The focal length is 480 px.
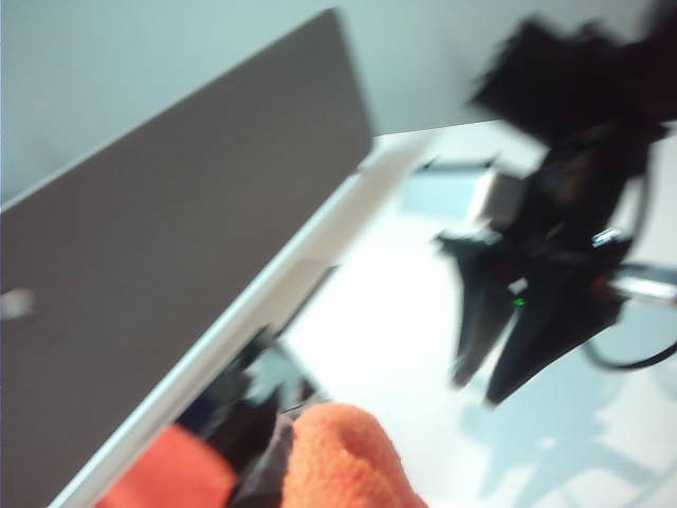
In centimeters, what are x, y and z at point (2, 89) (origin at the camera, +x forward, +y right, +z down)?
(202.9, -145.9, -70.2)

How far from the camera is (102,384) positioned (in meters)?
0.650

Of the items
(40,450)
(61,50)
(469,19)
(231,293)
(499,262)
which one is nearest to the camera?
(499,262)

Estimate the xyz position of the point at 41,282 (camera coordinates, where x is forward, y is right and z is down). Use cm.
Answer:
(58.2, -36.8, 3.2)

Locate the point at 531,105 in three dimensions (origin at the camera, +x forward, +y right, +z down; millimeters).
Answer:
(289, 110, -90)

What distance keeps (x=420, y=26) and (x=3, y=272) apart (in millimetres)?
1003

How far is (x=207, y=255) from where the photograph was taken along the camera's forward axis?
78.0 centimetres

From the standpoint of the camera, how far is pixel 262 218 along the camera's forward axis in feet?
2.871

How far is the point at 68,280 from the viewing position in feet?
1.991

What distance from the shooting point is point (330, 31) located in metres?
0.997

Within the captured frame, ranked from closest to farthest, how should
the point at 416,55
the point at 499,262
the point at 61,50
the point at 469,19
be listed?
the point at 499,262 < the point at 469,19 < the point at 416,55 < the point at 61,50

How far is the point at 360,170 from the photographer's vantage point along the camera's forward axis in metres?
1.139

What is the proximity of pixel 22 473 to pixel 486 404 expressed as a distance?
21.71 inches

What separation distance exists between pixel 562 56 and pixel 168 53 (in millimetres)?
1596

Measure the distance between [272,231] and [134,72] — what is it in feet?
3.846

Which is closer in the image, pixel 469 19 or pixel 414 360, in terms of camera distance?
pixel 414 360

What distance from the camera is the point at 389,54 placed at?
1.236 m

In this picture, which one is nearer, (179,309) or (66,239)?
(66,239)

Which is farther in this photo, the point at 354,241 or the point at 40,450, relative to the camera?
the point at 354,241

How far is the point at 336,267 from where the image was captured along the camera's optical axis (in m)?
0.850

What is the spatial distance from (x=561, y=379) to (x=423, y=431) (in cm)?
15.6

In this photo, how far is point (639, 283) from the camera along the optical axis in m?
0.240

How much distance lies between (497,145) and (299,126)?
1.342 feet
